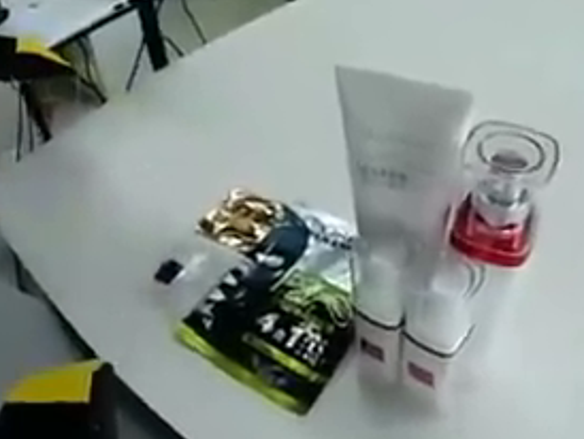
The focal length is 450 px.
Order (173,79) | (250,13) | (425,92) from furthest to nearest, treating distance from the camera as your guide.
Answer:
(250,13) → (173,79) → (425,92)

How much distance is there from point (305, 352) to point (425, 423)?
0.089m

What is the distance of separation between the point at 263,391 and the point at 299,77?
1.387 ft

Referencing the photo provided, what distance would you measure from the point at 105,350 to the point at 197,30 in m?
2.812

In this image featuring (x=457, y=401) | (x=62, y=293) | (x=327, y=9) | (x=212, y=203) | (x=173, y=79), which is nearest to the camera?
(x=457, y=401)

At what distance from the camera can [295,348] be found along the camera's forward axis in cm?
29.2

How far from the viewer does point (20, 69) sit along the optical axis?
27.0 centimetres

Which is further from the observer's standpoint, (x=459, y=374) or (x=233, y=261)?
(x=233, y=261)

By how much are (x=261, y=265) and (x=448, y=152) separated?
0.688 ft

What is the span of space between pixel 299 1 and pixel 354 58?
32.0cm

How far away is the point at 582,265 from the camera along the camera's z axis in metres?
0.295

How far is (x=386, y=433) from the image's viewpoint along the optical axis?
0.243 meters

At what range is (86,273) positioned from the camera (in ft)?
1.224

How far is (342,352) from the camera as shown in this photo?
28.4 cm

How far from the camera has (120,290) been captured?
355 millimetres

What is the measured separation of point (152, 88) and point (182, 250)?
0.340 meters

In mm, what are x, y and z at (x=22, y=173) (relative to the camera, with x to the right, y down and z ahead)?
(-355, -48, 511)

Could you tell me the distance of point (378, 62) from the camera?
1.899ft

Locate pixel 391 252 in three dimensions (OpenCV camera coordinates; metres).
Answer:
(0.043, 0.015, 0.192)

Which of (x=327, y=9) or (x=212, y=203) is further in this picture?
(x=327, y=9)

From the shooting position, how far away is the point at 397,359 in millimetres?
226

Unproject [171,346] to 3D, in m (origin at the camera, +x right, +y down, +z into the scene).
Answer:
(-0.089, 0.092, 0.311)
